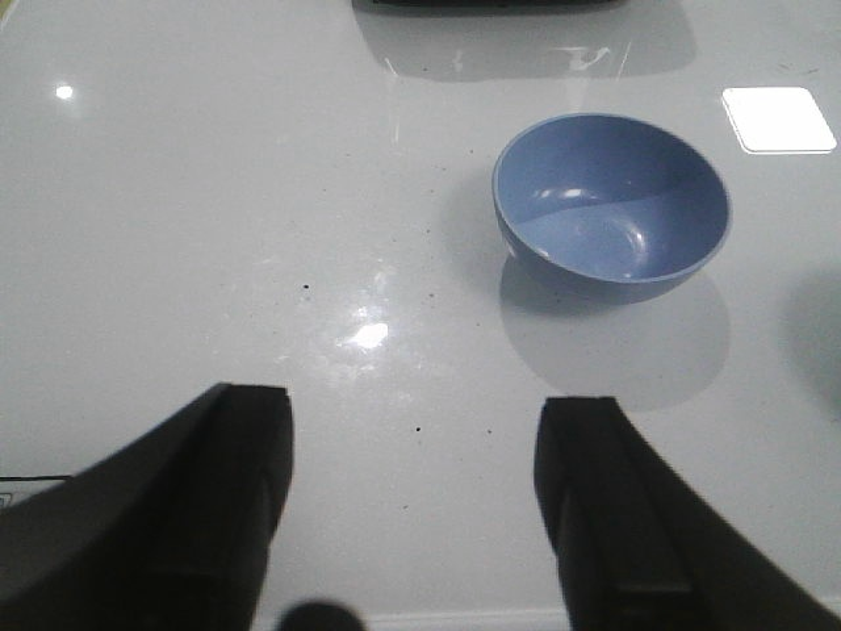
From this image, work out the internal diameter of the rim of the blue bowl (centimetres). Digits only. 13.1
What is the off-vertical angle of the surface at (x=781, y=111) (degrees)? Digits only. 89
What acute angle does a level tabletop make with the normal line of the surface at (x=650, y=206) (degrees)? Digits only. 36
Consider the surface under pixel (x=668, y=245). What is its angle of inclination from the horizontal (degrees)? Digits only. 61
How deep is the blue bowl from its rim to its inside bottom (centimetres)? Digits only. 5.6
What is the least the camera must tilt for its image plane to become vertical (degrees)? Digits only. 57
